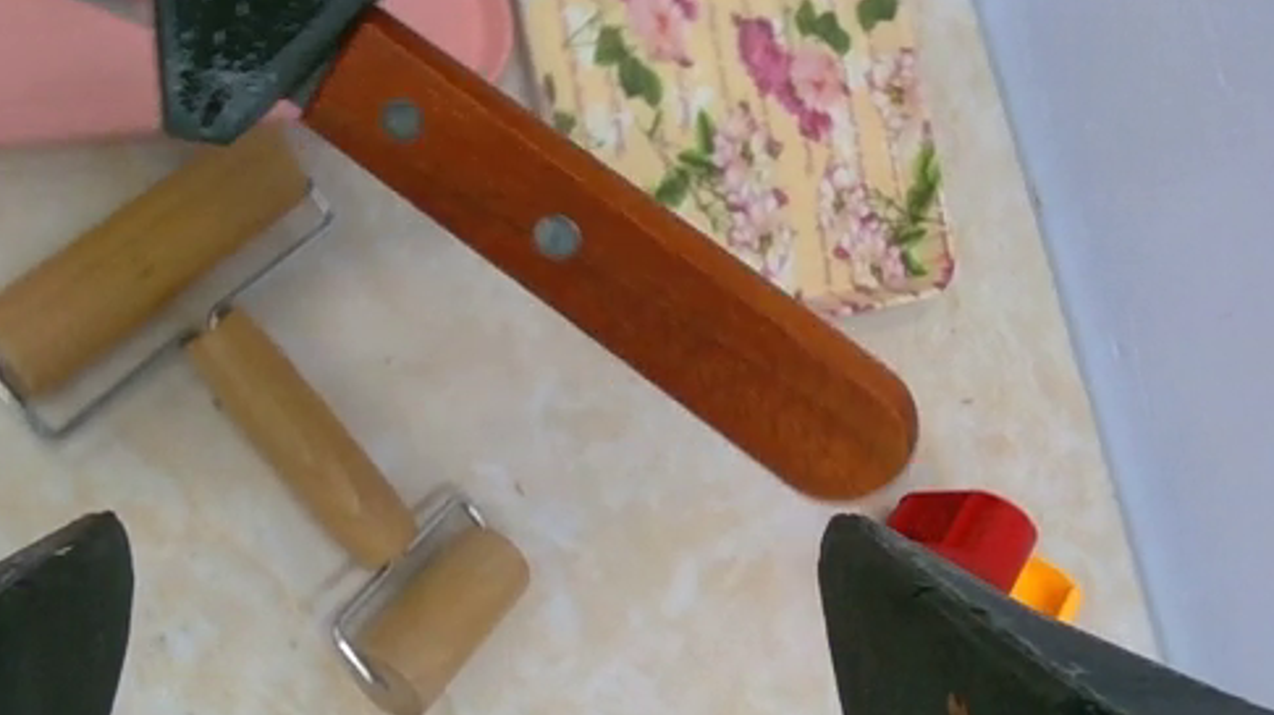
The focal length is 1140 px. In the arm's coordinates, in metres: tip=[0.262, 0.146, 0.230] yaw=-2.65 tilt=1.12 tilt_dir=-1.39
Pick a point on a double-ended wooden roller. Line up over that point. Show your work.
Double-ended wooden roller: pixel (237, 381)
Spot straight below the gripper: (92, 555)
Gap right in the picture ≈ 0.033 m
Gap up in the picture ≈ 0.051 m
Picture right, in the arm's axes = (cos(yaw), sin(yaw)) = (cos(-2.65), sin(-2.65)) = (-0.882, -0.472)
Picture up, in the arm's axes = (-sin(yaw), cos(yaw)) = (0.472, -0.882)
Move = gap right × picture right + gap up × picture up = 0.033 × (-0.882, -0.472) + 0.051 × (0.472, -0.882) = (-0.005, -0.061) m
Target = tip + move = (0.262, 0.146) + (-0.005, -0.061) = (0.257, 0.085) m
Length of the move = √((-0.005)² + (-0.061)²) = 0.061 m
Already lined up (within 0.02 m)? 0.061 ≥ 0.02, so no
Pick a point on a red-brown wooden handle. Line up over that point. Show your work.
Red-brown wooden handle: pixel (604, 276)
Spot straight below the gripper: (92, 555)
Gap right in the picture ≈ 0.031 m
Gap up in the picture ≈ 0.043 m
Picture right, in the arm's axes = (cos(yaw), sin(yaw)) = (cos(-2.65), sin(-2.65)) = (-0.882, -0.472)
Picture up, in the arm's axes = (-sin(yaw), cos(yaw)) = (0.472, -0.882)
Move = gap right × picture right + gap up × picture up = 0.031 × (-0.882, -0.472) + 0.043 × (0.472, -0.882) = (-0.007, -0.053) m
Target = tip + move = (0.262, 0.146) + (-0.007, -0.053) = (0.255, 0.093) m
Length of the move = √((-0.007)² + (-0.053)²) = 0.053 m
Already lined up (within 0.02 m)? 0.053 ≥ 0.02, so no
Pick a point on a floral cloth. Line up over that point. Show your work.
Floral cloth: pixel (735, 14)
Spot straight below the gripper: (92, 555)
Gap right in the picture ≈ 0.247 m
Gap up in the picture ≈ 0.230 m
Picture right, in the arm's axes = (cos(yaw), sin(yaw)) = (cos(-2.65), sin(-2.65)) = (-0.882, -0.472)
Picture up, in the arm's axes = (-sin(yaw), cos(yaw)) = (0.472, -0.882)
Move = gap right × picture right + gap up × picture up = 0.247 × (-0.882, -0.472) + 0.230 × (0.472, -0.882) = (-0.109, -0.319) m
Target = tip + move = (0.262, 0.146) + (-0.109, -0.319) = (0.153, -0.173) m
Length of the move = √((-0.109)² + (-0.319)²) = 0.337 m
Already lined up (within 0.02 m)? 0.337 ≥ 0.02, so no
